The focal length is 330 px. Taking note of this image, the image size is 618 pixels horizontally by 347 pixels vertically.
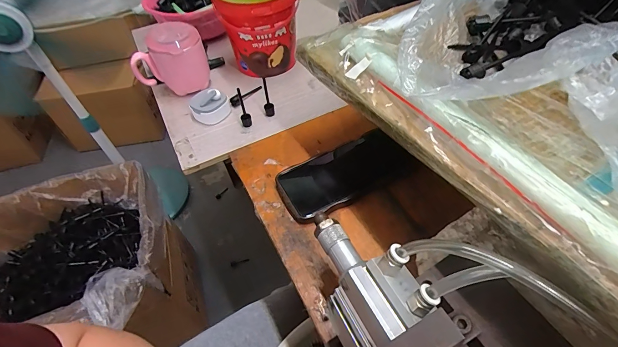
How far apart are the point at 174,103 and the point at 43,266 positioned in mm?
561

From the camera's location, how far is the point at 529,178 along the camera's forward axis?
0.633 feet

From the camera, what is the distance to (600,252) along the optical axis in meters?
0.165

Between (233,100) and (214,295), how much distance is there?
2.558ft

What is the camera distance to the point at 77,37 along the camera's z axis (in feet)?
2.818

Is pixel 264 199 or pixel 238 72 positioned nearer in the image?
pixel 264 199

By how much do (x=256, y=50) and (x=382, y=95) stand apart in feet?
1.023

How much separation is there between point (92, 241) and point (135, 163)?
0.214 meters

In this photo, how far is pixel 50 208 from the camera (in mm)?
842

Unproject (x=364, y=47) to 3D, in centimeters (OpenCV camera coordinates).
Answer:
(5.4, -12.1, 31.3)

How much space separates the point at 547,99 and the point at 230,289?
1029mm

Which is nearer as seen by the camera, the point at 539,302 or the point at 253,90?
the point at 539,302

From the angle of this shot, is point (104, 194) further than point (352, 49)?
Yes

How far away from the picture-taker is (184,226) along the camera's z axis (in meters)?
1.243

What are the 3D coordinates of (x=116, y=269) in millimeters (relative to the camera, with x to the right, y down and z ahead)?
(-378, 189, 640)

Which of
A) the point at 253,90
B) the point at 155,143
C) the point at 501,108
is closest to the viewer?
the point at 501,108

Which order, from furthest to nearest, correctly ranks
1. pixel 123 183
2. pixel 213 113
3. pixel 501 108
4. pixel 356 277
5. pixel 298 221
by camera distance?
pixel 123 183 > pixel 213 113 > pixel 298 221 > pixel 501 108 > pixel 356 277

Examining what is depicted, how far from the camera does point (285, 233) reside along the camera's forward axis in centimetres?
36.2

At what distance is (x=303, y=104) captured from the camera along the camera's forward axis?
0.517m

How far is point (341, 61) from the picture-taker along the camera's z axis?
1.037 ft

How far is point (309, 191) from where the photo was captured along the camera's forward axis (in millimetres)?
377

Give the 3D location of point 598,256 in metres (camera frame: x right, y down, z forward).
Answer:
(0.147, 0.042, 0.166)

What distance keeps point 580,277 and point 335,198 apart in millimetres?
229
